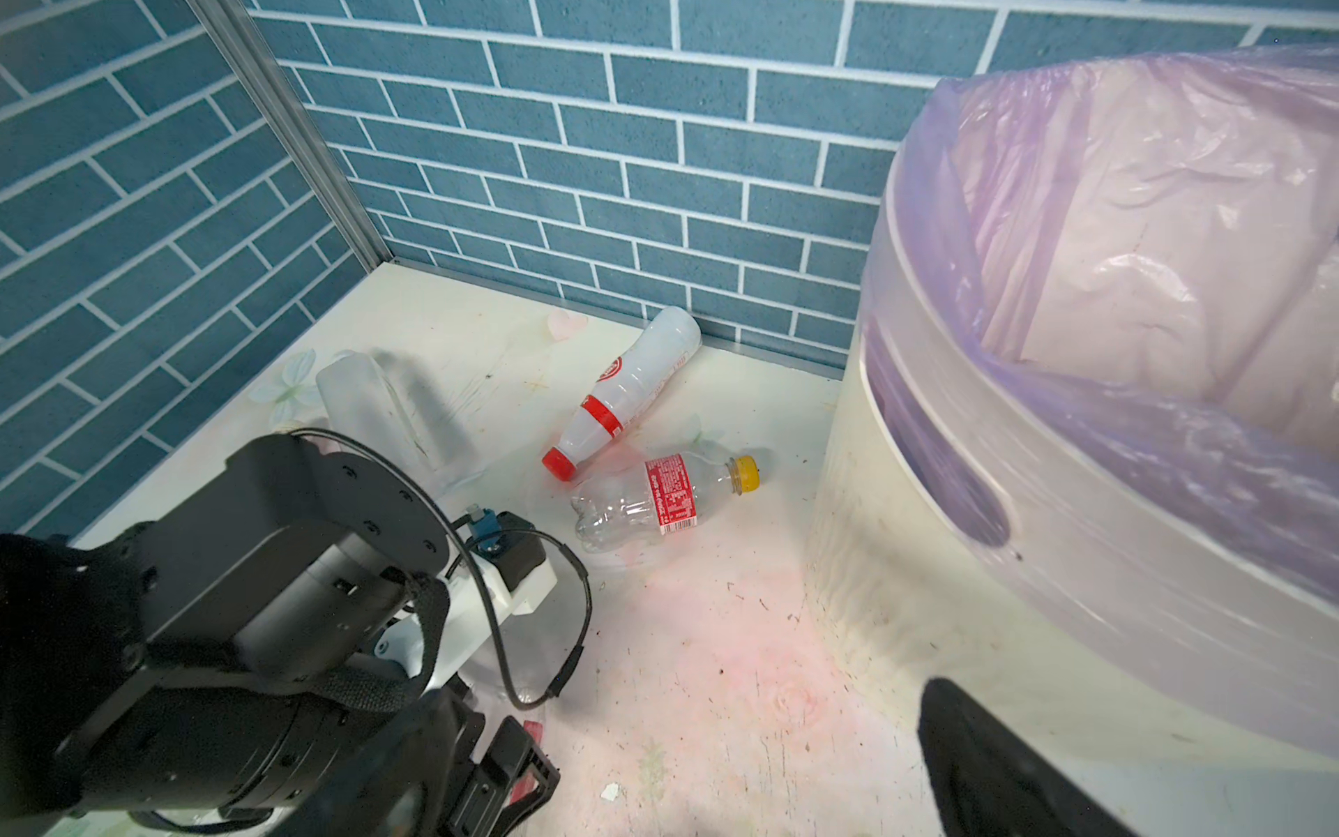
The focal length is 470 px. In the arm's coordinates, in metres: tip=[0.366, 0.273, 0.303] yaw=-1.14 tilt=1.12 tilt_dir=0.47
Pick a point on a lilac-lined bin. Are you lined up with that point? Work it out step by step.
Lilac-lined bin: at (1015, 579)
Going straight down, the gripper lands at: (706, 787)
Gap right in the picture ≈ 0.100 m
Gap up in the picture ≈ 0.038 m
Picture right, in the arm's axes = (cos(yaw), sin(yaw)) = (cos(-1.14), sin(-1.14)) = (0.418, -0.909)
Picture up, in the arm's axes = (-sin(yaw), cos(yaw)) = (0.909, 0.418)
Move = gap right * picture right + gap up * picture up = 0.100 * (0.418, -0.909) + 0.038 * (0.909, 0.418) = (0.076, -0.075) m
New position = tip + move = (0.366, 0.273) + (0.076, -0.075) = (0.442, 0.198) m
Length of the move = sqrt(0.076^2 + (-0.075)^2) = 0.107 m
Lined up (within 0.02 m)? 0.107 >= 0.02, so no
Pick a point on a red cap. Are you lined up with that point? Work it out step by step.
Red cap: at (560, 464)
Going straight down, the gripper lands at: (706, 787)
Gap right in the picture ≈ -0.134 m
Gap up in the picture ≈ 0.237 m
Picture right, in the arm's axes = (cos(yaw), sin(yaw)) = (cos(-1.14), sin(-1.14)) = (0.418, -0.909)
Picture up, in the arm's axes = (-sin(yaw), cos(yaw)) = (0.909, 0.418)
Move = gap right * picture right + gap up * picture up = -0.134 * (0.418, -0.909) + 0.237 * (0.909, 0.418) = (0.159, 0.221) m
New position = tip + move = (0.366, 0.273) + (0.159, 0.221) = (0.525, 0.494) m
Length of the move = sqrt(0.159^2 + 0.221^2) = 0.272 m
Lined up (within 0.02 m)? 0.272 >= 0.02, so no
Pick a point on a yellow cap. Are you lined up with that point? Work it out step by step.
Yellow cap: at (748, 475)
Going straight down, the gripper lands at: (706, 787)
Gap right in the picture ≈ 0.044 m
Gap up in the picture ≈ 0.210 m
Picture right, in the arm's axes = (cos(yaw), sin(yaw)) = (cos(-1.14), sin(-1.14)) = (0.418, -0.909)
Picture up, in the arm's axes = (-sin(yaw), cos(yaw)) = (0.909, 0.418)
Move = gap right * picture right + gap up * picture up = 0.044 * (0.418, -0.909) + 0.210 * (0.909, 0.418) = (0.209, 0.048) m
New position = tip + move = (0.366, 0.273) + (0.209, 0.048) = (0.575, 0.321) m
Length of the move = sqrt(0.209^2 + 0.048^2) = 0.214 m
Lined up (within 0.02 m)? 0.214 >= 0.02, so no
